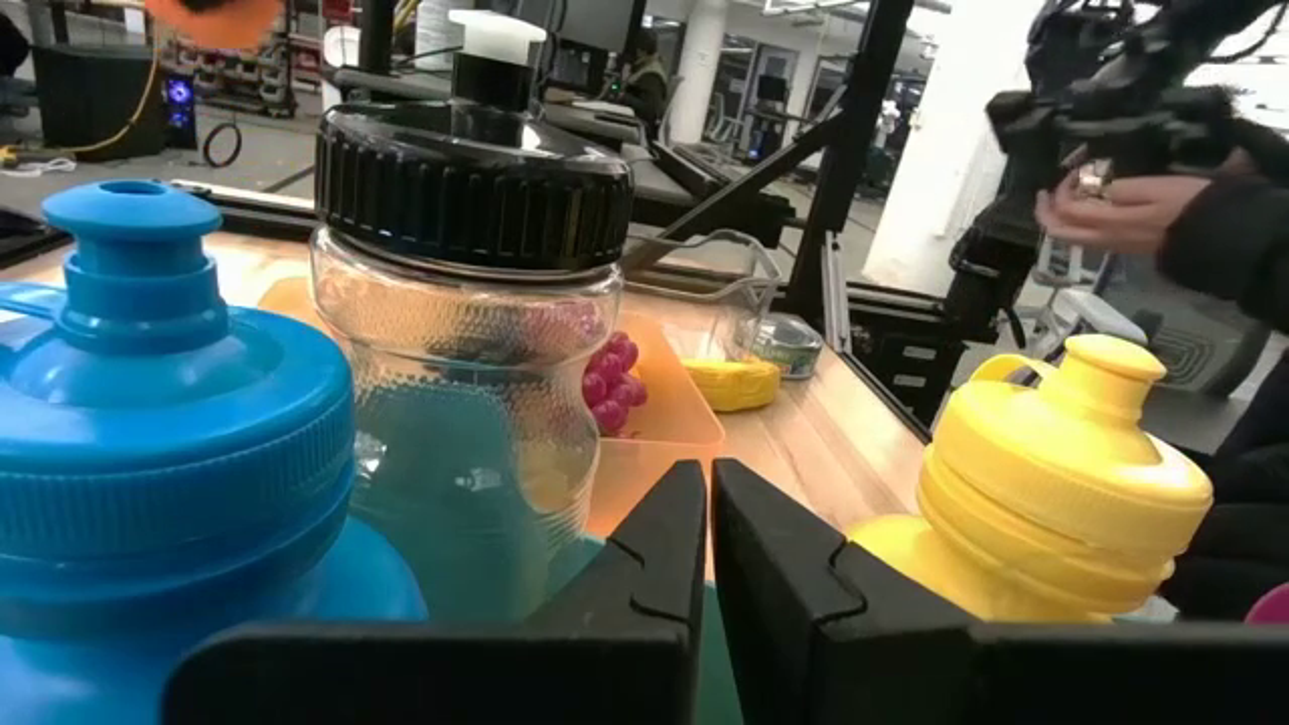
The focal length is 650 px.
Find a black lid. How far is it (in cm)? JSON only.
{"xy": [458, 184], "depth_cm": 11.8}
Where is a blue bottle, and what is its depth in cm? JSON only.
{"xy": [182, 534], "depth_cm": 7.7}
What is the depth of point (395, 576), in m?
0.118
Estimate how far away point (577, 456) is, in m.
0.168
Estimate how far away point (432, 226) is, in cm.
12.1
